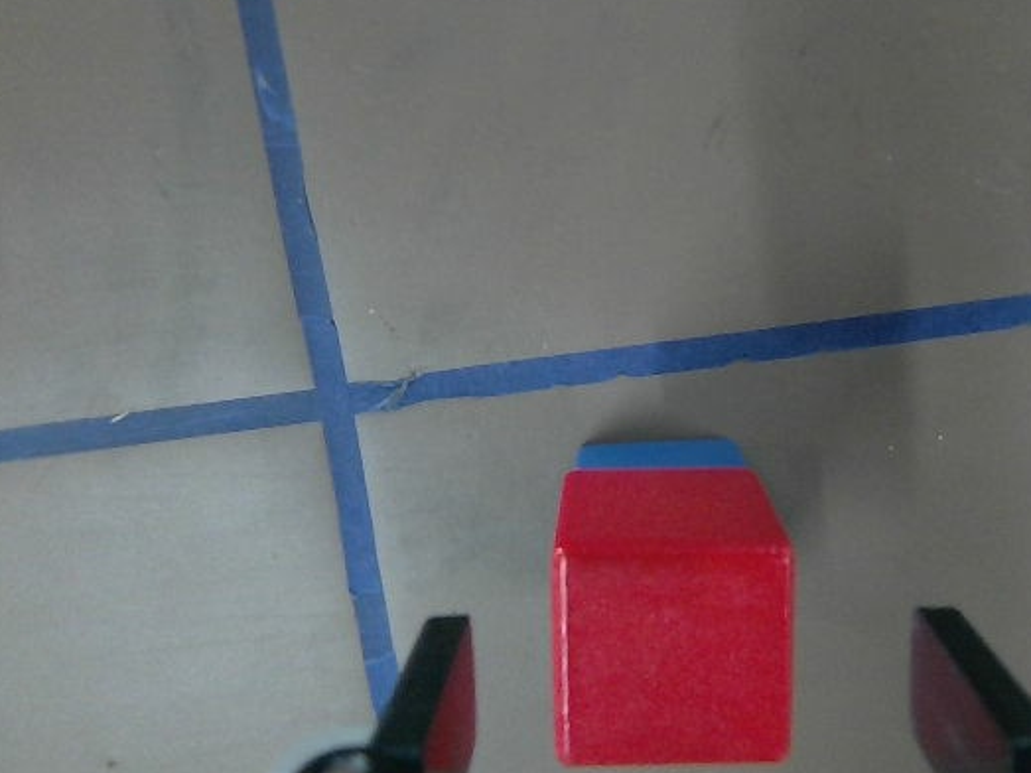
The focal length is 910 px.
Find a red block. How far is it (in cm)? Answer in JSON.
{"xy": [671, 572], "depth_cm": 18.4}
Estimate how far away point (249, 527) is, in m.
0.280
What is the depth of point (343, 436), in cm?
27.6
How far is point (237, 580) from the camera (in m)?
0.283
